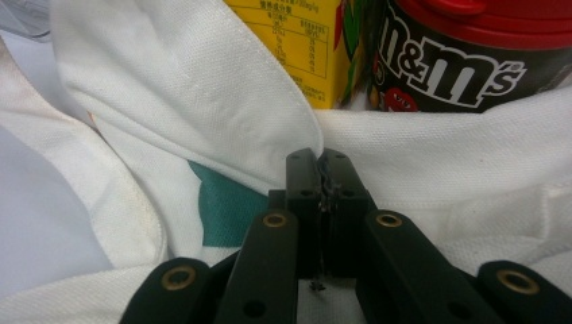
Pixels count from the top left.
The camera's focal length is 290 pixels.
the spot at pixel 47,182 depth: 13.5 centimetres
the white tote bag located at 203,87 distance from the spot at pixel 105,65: 4.8 centimetres
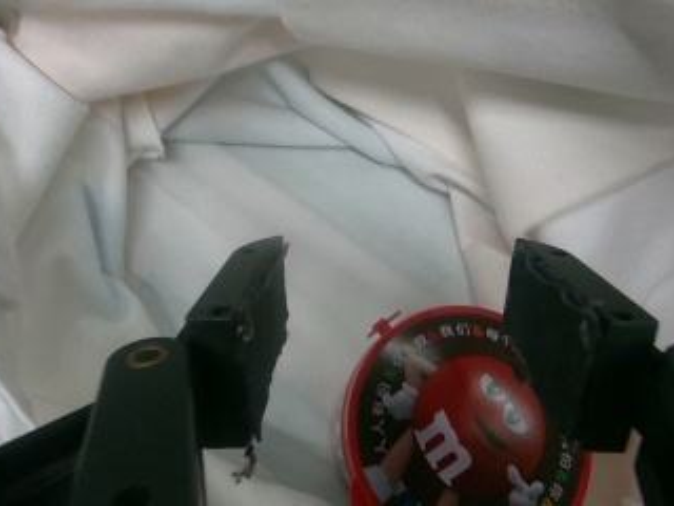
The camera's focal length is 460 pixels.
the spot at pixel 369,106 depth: 21.7 centimetres
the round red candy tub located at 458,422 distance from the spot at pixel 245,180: 15.2 centimetres
